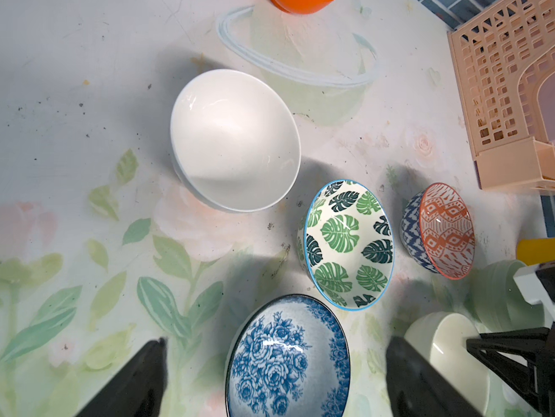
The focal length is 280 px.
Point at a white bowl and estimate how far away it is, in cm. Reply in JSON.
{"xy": [469, 376], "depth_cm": 36.0}
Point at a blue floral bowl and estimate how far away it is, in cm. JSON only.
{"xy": [288, 363], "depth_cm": 27.4}
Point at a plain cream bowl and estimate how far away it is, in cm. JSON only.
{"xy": [234, 133], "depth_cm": 29.0}
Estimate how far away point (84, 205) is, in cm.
23.0
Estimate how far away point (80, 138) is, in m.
0.237
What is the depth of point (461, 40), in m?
0.587
